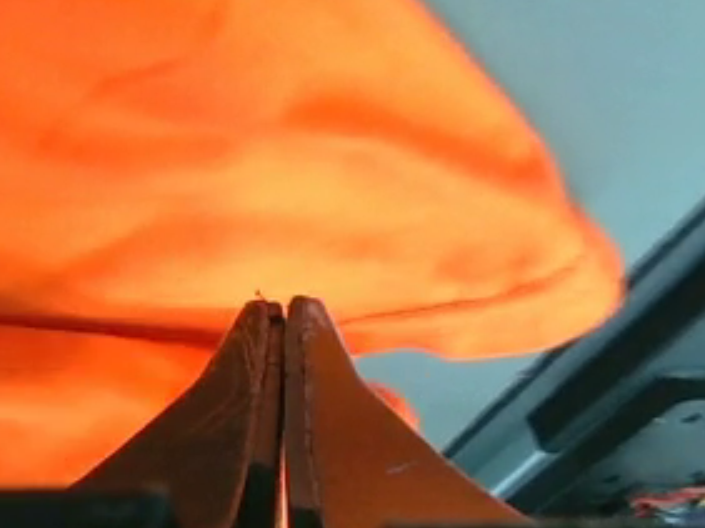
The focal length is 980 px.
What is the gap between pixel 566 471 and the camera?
33.2 cm

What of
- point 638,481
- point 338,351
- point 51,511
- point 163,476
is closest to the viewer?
point 51,511

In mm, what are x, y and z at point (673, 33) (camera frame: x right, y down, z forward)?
(57, -41, 175)

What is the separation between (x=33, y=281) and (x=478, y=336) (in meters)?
0.109

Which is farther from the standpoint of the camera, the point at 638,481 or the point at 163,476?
the point at 638,481

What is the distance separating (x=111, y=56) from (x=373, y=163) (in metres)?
0.052

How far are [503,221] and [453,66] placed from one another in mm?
46

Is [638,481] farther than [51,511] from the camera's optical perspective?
Yes

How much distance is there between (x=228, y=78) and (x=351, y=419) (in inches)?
2.80

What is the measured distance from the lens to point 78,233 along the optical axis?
0.169 meters

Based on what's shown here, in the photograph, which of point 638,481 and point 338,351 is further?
point 638,481

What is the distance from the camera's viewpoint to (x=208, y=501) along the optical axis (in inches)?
3.00

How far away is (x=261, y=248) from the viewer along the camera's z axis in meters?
0.185

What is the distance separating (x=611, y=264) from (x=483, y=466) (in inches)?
4.46

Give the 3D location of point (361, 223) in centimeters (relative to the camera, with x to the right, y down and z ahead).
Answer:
(0.1, -0.8, 18.9)

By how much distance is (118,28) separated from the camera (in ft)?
0.449

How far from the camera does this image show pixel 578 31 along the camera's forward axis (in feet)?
0.546

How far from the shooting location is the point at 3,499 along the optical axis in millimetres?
34

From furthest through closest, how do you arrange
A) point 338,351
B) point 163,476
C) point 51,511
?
point 338,351, point 163,476, point 51,511

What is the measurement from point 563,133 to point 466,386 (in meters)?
0.101

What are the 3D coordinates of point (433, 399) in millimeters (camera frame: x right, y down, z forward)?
(22, 37, 275)

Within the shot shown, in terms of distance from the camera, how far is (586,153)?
198 mm

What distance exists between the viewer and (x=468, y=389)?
274 mm
